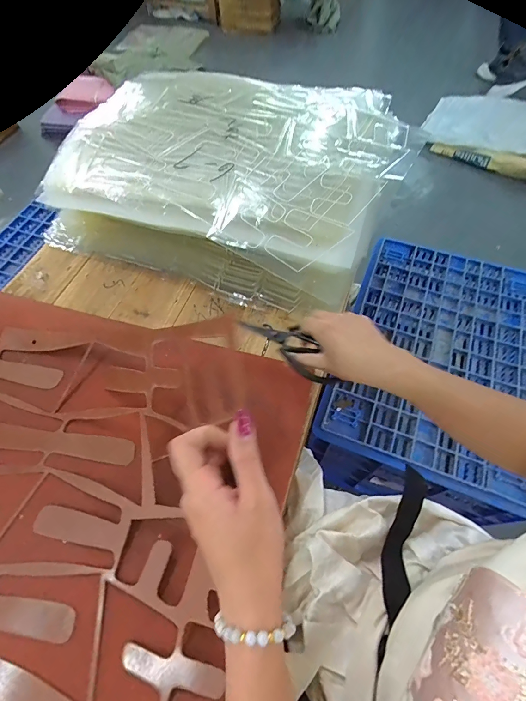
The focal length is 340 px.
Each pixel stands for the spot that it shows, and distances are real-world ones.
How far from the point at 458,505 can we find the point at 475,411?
562 millimetres

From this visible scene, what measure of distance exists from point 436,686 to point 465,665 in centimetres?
2.6

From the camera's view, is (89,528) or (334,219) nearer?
(89,528)

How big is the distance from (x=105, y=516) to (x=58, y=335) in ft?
0.947

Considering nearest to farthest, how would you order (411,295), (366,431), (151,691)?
(151,691) < (366,431) < (411,295)

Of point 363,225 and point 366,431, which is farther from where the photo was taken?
point 366,431

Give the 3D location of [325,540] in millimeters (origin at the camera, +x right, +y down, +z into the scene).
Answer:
(79, 239, 432)

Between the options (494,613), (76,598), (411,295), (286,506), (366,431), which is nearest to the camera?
(494,613)

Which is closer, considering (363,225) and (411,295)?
(363,225)

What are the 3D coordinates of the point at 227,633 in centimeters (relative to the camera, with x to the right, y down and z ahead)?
(-2.4, 19.0, 23.0)

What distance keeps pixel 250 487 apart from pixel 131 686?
0.932 feet

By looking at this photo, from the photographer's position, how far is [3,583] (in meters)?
0.389

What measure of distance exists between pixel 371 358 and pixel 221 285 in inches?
12.69

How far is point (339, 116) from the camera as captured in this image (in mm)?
611

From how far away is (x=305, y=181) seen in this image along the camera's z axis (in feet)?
1.770

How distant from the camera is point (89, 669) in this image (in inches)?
13.90

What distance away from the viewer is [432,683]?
0.228m

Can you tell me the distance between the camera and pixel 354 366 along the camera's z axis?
15.08 inches

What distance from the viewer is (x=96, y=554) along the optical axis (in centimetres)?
39.9

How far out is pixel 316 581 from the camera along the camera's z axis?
41.0 centimetres

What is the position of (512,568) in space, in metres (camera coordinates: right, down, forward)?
(0.170, 0.149, 0.233)

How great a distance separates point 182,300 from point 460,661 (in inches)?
21.00

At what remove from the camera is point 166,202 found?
540mm
